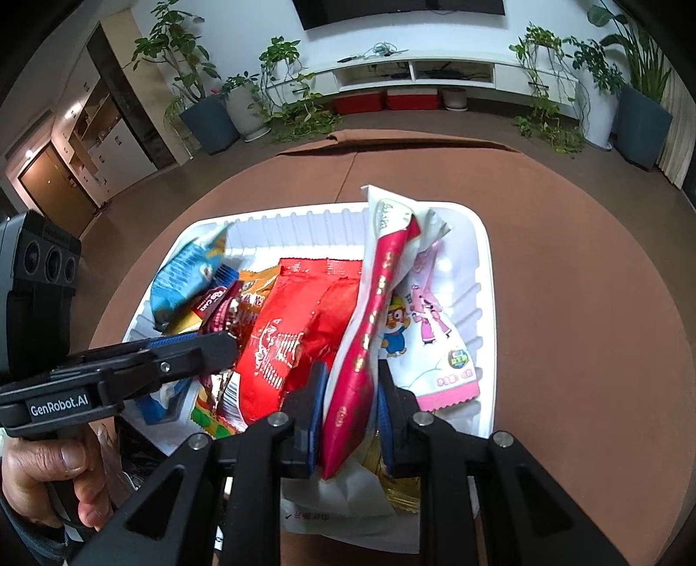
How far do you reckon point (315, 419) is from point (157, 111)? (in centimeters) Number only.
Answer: 285.4
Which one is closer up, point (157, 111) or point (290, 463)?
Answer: point (290, 463)
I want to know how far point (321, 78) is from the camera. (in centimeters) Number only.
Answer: 120.4
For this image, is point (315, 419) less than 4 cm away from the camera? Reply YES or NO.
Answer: NO
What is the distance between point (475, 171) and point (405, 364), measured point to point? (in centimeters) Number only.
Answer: 20.1
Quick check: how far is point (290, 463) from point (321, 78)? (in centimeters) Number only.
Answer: 181.4
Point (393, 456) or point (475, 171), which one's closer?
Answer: point (393, 456)
